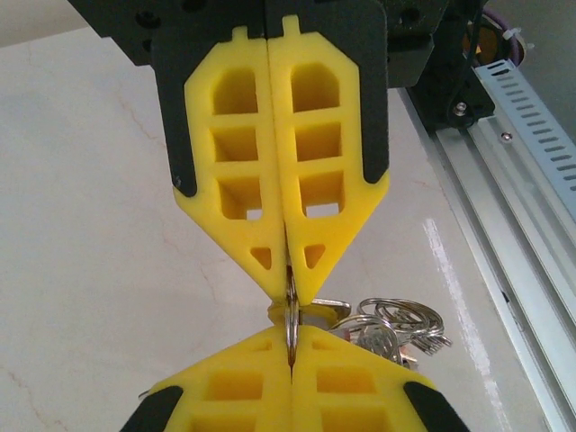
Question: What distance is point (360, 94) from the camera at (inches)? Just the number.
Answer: 3.1

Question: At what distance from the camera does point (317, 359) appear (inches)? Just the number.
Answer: 2.9

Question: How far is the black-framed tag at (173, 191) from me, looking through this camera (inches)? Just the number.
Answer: Black-framed tag not visible.

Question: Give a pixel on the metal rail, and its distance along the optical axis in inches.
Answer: (531, 171), 12.4 inches

